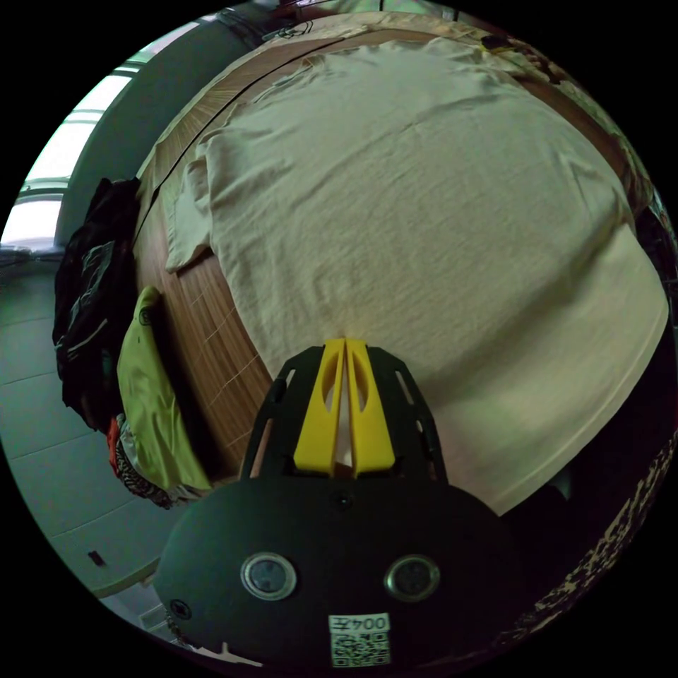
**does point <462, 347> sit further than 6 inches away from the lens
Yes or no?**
yes

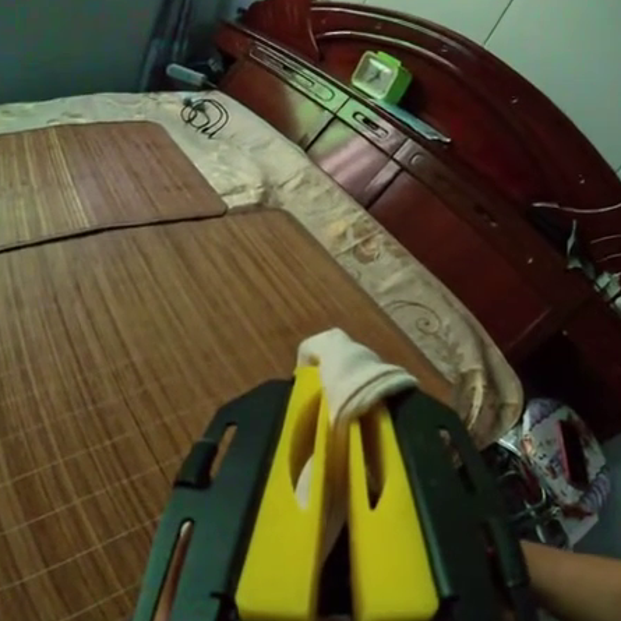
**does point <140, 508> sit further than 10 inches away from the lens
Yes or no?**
yes

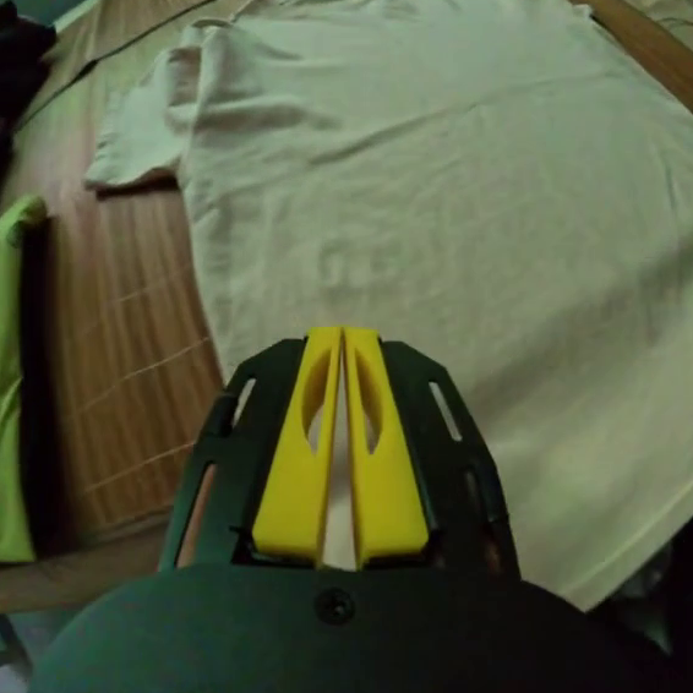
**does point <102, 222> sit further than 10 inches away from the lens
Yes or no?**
yes

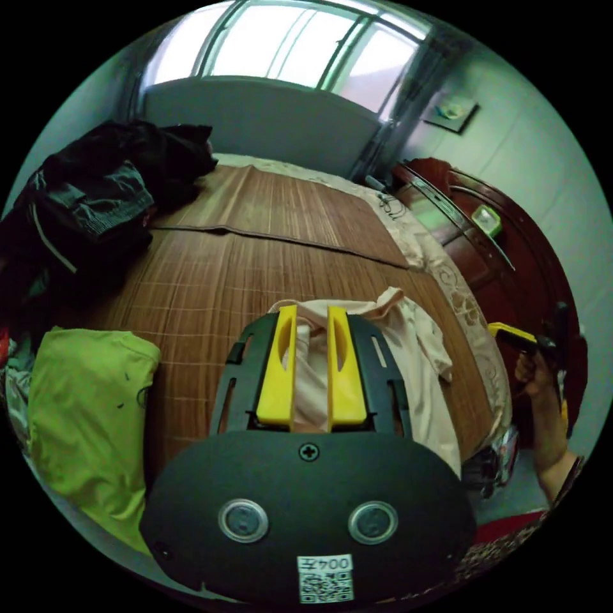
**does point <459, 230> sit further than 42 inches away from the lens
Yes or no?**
yes

